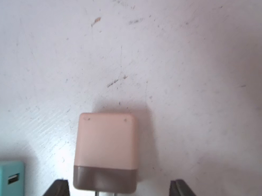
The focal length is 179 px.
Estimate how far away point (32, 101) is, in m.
0.152
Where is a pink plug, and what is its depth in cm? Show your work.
Position in the image: (106, 145)
Edges: (74, 161), (138, 166)
Span in pixels = √((138 - 74)² + (166 - 161)²) = 64 px
Real span ≈ 4.0 cm
Distance from the camera = focal length × real span / span in pixels = 179 × 4.0 / 64 = 11.2 cm
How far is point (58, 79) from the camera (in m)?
0.153
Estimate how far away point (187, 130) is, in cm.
13.1
